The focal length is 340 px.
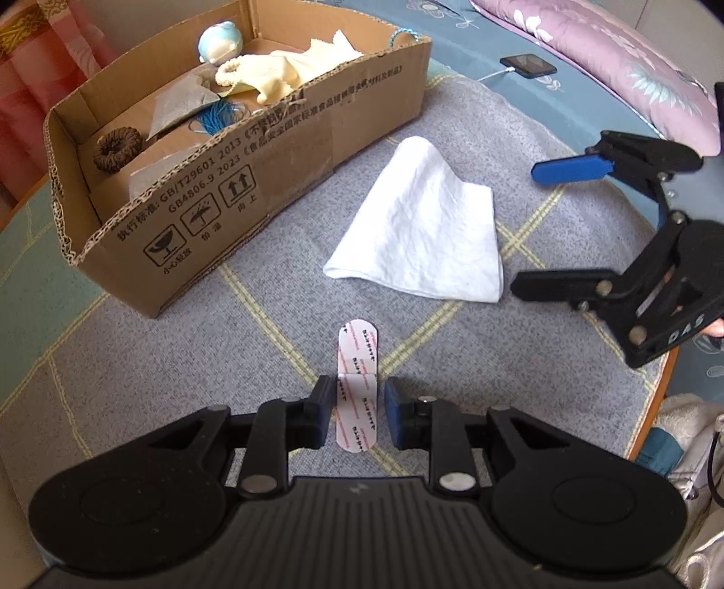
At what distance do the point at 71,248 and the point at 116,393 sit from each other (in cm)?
9.7

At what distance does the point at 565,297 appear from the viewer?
0.452ft

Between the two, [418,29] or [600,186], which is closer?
[600,186]

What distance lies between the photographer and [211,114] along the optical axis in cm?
21.8

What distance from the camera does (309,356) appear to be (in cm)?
17.7

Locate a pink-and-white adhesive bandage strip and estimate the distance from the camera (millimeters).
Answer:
(357,376), 174 millimeters

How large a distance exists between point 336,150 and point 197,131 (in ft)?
0.38

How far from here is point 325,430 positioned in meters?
0.11

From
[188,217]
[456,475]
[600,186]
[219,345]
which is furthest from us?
[600,186]

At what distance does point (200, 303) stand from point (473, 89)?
306mm

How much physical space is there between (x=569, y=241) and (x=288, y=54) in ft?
0.92

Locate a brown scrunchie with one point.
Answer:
(118, 147)

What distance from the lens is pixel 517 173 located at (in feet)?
0.76

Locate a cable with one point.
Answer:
[502, 71]

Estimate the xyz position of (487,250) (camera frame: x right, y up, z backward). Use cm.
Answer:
(7.7, 3.2, -18.9)

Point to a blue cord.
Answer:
(219,115)

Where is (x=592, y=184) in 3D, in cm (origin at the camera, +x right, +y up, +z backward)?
(21.0, 10.8, -23.4)

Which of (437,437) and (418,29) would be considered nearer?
(437,437)

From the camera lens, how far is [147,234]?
13.4 centimetres

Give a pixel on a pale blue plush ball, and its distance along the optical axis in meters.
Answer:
[221, 42], 0.237 meters

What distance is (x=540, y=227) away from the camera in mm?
214

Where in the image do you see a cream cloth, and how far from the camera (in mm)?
(281, 73), 214 mm

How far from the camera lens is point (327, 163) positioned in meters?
0.21
